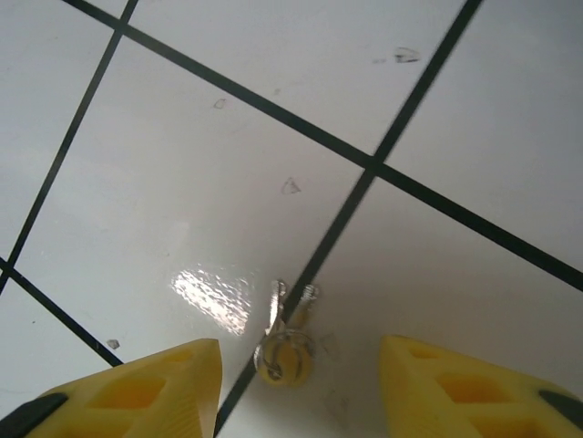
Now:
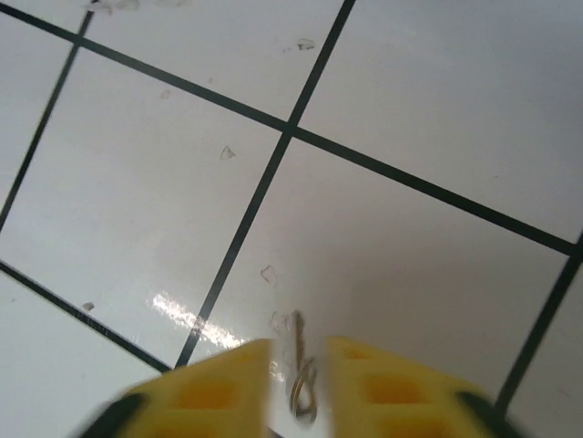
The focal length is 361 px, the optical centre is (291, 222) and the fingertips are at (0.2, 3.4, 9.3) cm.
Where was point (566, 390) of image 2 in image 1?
out of view
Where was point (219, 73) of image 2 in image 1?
[290, 83]
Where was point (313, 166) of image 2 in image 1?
[400, 217]
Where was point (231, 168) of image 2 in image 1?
[293, 205]
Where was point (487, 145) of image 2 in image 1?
out of view
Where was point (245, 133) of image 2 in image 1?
[316, 164]
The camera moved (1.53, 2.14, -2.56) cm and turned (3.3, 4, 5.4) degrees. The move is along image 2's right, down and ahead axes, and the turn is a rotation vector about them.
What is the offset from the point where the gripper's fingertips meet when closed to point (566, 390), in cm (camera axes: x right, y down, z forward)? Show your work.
In image 1: out of view, so can't triangulate
Depth ≈ 10.7 cm
Right of the camera = (x - centre x) × depth / focal length = (566 - 291) × 10.7 / 361 = 8.2 cm
Down from the camera = (y - centre y) × depth / focal length = (390 - 222) × 10.7 / 361 = 5.0 cm
From the fingertips = (right, down, depth) - fingertips = (8.2, 5.0, 10.7) - (0.2, 3.4, 9.3) = (8.0, 1.6, 1.4) cm
If I closed now, would that point be between the fingertips? no
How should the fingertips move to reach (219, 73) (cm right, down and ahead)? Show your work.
In image 1: (290, 83)
Lens distortion: small
With the camera's turn undone = (290, 83) rotated by (-3.3, -4, -5.4) degrees = (253, 108)
Parallax in y = 108 - 73 = 35 px
Pixels from centre = 108 - 222 = -114 px
Depth = (focal length × move down - pixels from centre × move ahead) / parallax = (361 × 2.14 - (-114) × (-2.56)) / 35 = (772.54 - 291.84) / 35 = 480.7 / 35 = 13.7 cm
Right of the camera = (x - centre x) × depth / focal length = (219 - 291) × 13.7 / 361 = -2.7 cm
Down from the camera = (y - centre y) × depth / focal length = (73 - 222) × 13.7 / 361 = -5.7 cm
From the fingertips = (right, down, depth) - fingertips = (-2.7, -5.7, 13.7) - (0.2, 3.4, 9.3) = (-2.9, -9.1, 4.4) cm
If I closed now, would that point be between the fingertips? no
